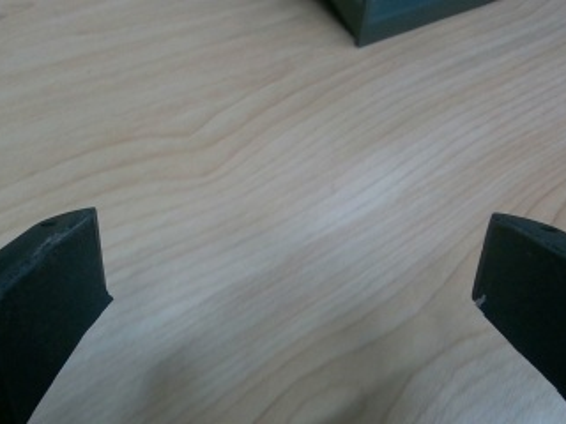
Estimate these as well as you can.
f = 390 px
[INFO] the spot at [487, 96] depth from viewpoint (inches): 7.4
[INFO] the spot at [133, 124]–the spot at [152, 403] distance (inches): 4.6
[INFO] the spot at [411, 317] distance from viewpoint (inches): 4.9
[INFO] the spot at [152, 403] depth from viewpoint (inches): 4.1
